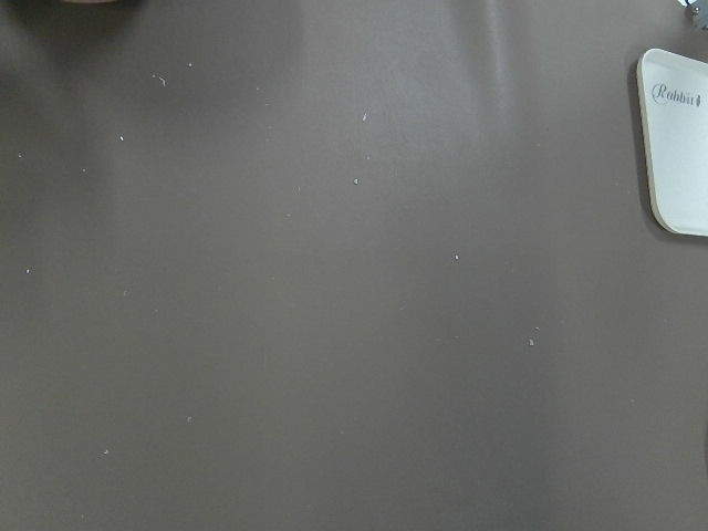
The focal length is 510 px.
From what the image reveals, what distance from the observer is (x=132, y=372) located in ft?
1.144

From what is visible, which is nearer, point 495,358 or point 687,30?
point 495,358

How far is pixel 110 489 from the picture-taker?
1.093 feet

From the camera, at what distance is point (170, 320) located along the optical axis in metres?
0.363

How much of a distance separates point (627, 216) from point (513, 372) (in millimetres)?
231

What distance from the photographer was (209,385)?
36.6cm

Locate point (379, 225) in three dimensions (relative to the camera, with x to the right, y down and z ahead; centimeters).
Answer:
(2.2, -3.7, 43.9)

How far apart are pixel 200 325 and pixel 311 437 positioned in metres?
0.118

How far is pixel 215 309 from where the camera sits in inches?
14.80

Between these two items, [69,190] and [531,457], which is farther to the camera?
[531,457]

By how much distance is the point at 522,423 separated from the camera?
18.27 inches

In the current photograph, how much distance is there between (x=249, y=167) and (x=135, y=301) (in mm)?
131

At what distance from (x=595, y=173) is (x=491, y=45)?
0.568 ft

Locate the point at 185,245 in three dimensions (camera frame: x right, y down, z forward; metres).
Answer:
(-0.123, -0.017, 0.374)

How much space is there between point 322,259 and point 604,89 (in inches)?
15.51

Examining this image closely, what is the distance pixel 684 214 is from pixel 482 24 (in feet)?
1.042

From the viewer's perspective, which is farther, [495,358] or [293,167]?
[495,358]

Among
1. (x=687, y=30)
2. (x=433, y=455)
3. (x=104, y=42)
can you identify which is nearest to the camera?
(x=104, y=42)

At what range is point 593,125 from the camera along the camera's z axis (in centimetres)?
55.7

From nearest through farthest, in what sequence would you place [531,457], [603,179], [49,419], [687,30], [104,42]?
[49,419] < [104,42] < [531,457] < [603,179] < [687,30]

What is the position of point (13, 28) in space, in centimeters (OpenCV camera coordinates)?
(-23.5, -16.6, 35.2)

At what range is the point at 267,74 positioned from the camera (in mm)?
419

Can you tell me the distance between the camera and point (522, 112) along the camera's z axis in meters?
0.520
